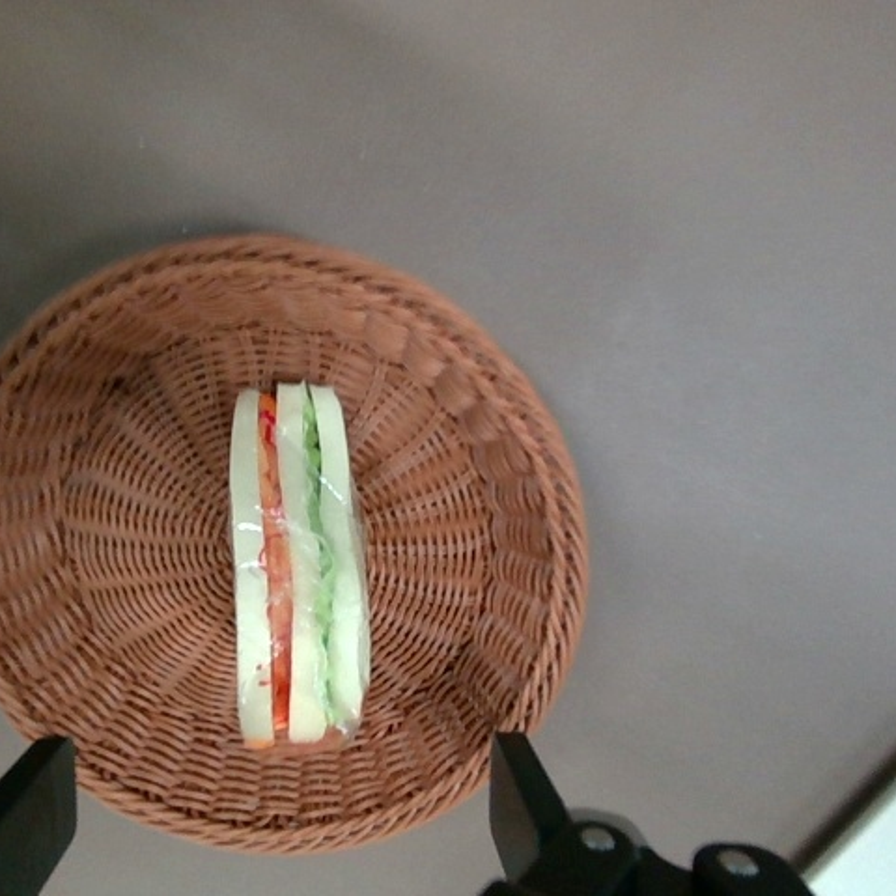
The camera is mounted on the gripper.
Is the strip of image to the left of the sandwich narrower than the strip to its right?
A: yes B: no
A

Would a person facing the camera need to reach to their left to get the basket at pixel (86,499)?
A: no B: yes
A

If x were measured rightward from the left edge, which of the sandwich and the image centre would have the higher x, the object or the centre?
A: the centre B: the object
A

